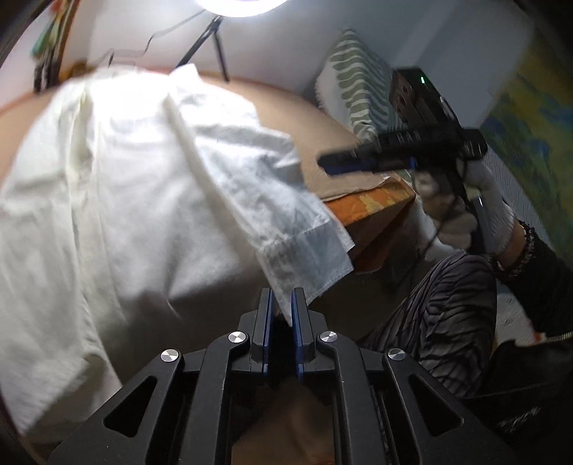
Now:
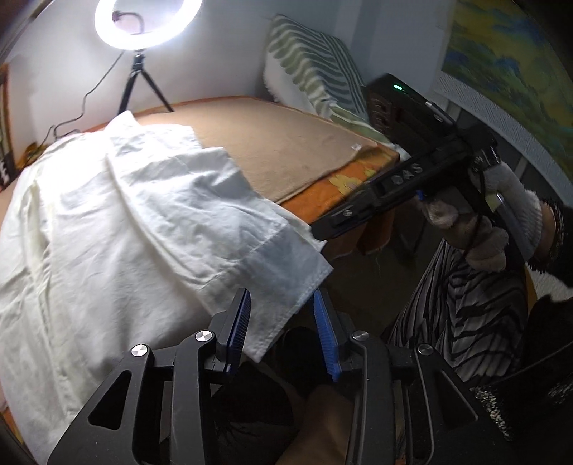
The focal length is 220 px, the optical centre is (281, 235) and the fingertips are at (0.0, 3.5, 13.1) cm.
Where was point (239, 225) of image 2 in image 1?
[295, 208]
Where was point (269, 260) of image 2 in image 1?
[311, 245]
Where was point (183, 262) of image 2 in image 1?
[247, 220]
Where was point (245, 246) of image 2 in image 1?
[297, 226]
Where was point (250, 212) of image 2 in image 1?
[302, 200]
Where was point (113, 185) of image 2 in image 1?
[173, 129]
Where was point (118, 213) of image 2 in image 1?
[177, 156]
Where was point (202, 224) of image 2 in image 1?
[265, 195]
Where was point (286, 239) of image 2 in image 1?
[325, 233]
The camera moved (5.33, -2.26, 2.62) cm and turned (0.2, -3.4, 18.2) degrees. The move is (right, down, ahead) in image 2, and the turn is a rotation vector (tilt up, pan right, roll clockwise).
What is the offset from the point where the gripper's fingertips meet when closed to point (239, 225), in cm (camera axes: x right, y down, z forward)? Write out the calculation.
Match in image 1: (295, 208)
Lens distortion: small
Without the rotation = (295, 208) rotated by (-0.2, 3.4, -18.2) degrees = (299, 204)
Parallax in x = 299 − 239 = 60 px
Pixels from centre = 299 − 281 = 18 px
Depth = (focal length × move right − pixels from centre × move ahead) ÷ parallax = (220 × 5.33 − 18 × 2.62) ÷ 60 = (1172.6 − 47.16) ÷ 60 = 1125.44 ÷ 60 = 18.8 cm
Right of the camera = (x − centre x) × depth ÷ focal length = (239 − 281) × 18.8 ÷ 220 = -3.6 cm
Down from the camera = (y − centre y) × depth ÷ focal length = (225 − 235) × 18.8 ÷ 220 = -0.9 cm
From the fingertips = (right, down, depth) − fingertips = (-3.6, -0.9, 18.8) − (0.0, 3.5, 13.1) = (-3.6, -4.4, 5.7) cm
Is that point where the fingertips would close? no
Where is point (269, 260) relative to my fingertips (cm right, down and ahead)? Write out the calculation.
Match in image 1: (311, 245)
Lens distortion: small
Without the rotation = (311, 245) rotated by (-0.2, 3.4, -18.2) degrees = (326, 234)
Parallax in x = 326 − 269 = 57 px
Pixels from centre = 326 − 281 = 45 px
Depth = (focal length × move right − pixels from centre × move ahead) ÷ parallax = (220 × 5.33 − 45 × 2.62) ÷ 57 = (1172.6 − 117.9) ÷ 57 = 1054.7 ÷ 57 = 18.5 cm
Right of the camera = (x − centre x) × depth ÷ focal length = (269 − 281) × 18.5 ÷ 220 = -1.0 cm
Down from the camera = (y − centre y) × depth ÷ focal length = (260 − 235) × 18.5 ÷ 220 = 2.1 cm
From the fingertips = (right, down, depth) − fingertips = (-1.0, 2.1, 18.5) − (0.0, 3.5, 13.1) = (-1.0, -1.4, 5.4) cm
Is that point where the fingertips would close? no
